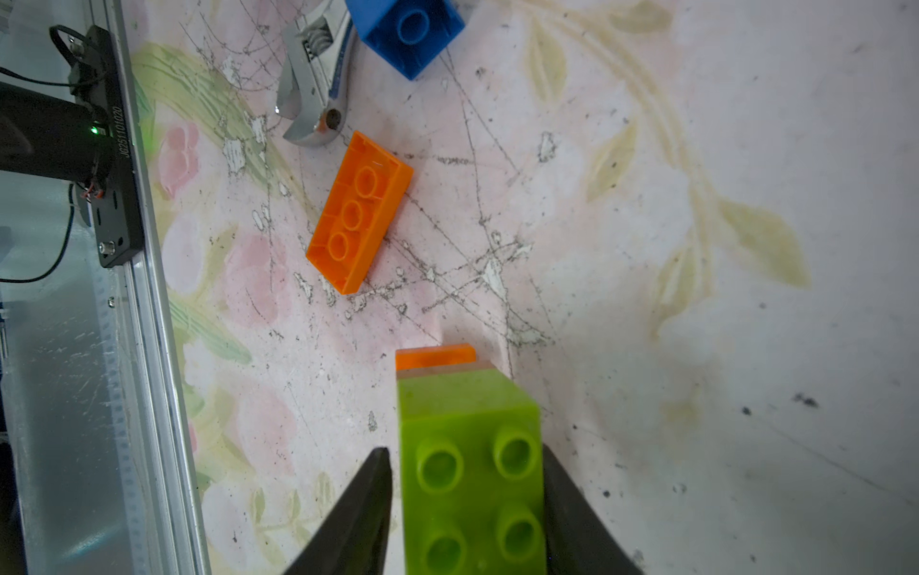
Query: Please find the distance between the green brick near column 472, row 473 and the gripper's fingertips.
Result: roughly 1.1 inches
